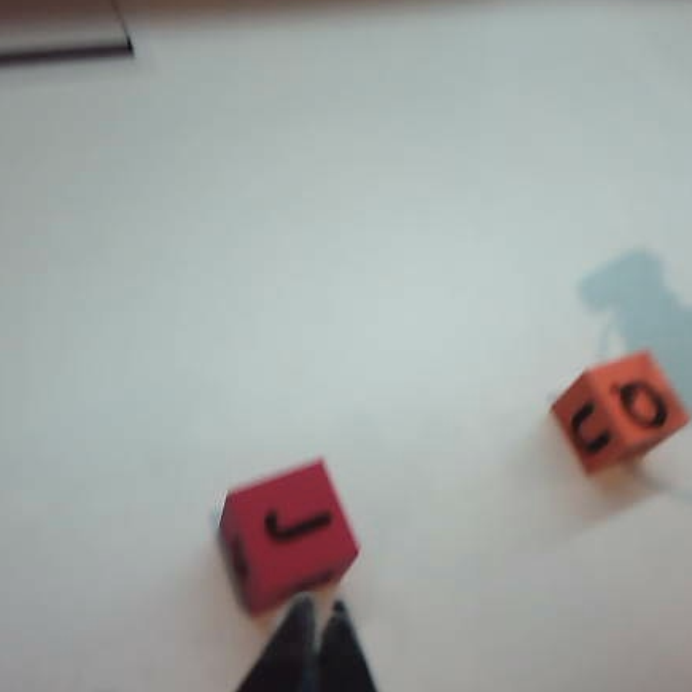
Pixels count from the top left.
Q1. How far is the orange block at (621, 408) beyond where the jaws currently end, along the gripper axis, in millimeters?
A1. about 305mm

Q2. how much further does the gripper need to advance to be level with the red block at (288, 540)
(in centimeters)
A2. about 19.4cm

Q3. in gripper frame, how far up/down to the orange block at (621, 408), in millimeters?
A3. 173mm down

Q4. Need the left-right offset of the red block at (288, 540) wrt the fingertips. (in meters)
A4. 0.043m to the left

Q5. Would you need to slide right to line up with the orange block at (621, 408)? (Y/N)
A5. Y

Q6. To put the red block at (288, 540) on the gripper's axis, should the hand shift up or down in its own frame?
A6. down

